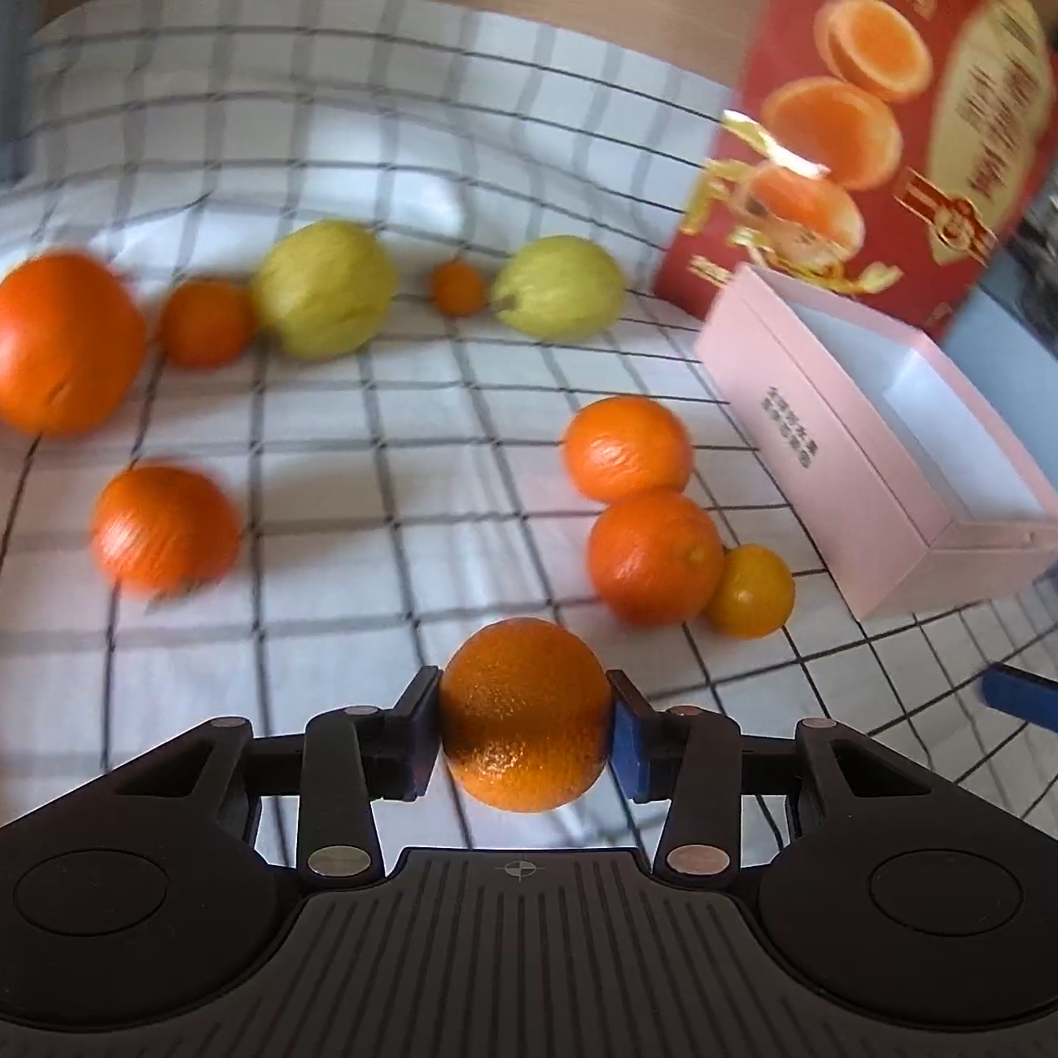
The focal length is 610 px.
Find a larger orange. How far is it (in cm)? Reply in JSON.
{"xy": [61, 339], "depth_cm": 15.0}
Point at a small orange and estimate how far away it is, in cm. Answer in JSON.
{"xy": [653, 548], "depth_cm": 18.1}
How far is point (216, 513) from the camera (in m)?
0.155
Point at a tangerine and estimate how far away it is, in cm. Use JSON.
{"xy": [165, 531], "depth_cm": 14.1}
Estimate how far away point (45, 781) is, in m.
0.117
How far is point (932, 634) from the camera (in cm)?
25.1
